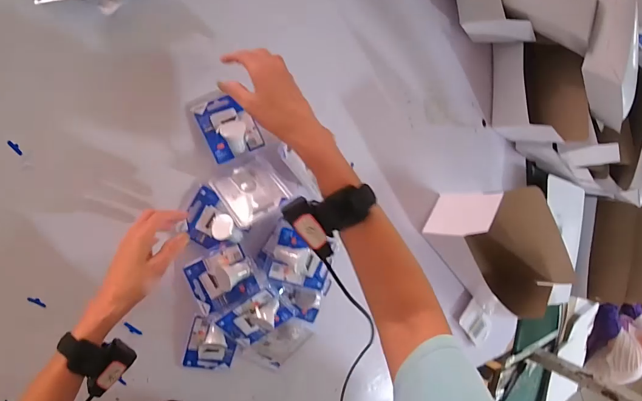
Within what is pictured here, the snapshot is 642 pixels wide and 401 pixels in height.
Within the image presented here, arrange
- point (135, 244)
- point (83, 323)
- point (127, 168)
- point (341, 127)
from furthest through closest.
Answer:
1. point (341, 127)
2. point (127, 168)
3. point (135, 244)
4. point (83, 323)

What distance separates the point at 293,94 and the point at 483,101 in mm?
528

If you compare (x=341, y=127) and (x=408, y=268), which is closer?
(x=408, y=268)

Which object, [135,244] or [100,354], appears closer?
[100,354]

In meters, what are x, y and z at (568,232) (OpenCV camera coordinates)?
(0.657, 0.056, 0.819)

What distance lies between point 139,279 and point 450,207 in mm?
569

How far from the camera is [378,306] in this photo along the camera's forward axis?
0.368 metres

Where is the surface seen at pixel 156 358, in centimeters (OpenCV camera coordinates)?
(-23.2, 23.1, 47.0)

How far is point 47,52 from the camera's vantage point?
0.387 metres

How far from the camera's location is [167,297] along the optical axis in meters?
0.471

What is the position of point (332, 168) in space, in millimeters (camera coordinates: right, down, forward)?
(12, -32, 376)

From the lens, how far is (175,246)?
395mm

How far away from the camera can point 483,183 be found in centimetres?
74.3

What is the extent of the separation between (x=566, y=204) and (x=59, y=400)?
106.0 cm

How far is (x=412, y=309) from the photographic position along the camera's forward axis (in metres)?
0.353

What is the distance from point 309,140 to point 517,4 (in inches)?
21.91

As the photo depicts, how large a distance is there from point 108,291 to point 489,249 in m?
0.633

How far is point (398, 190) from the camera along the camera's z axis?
639 millimetres

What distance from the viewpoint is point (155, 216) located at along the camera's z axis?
0.388m

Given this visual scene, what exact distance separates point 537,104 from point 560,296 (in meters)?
0.469

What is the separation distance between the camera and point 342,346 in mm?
583

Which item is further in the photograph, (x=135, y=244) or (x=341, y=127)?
(x=341, y=127)

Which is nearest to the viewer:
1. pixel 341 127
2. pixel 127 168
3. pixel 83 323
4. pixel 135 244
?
pixel 83 323
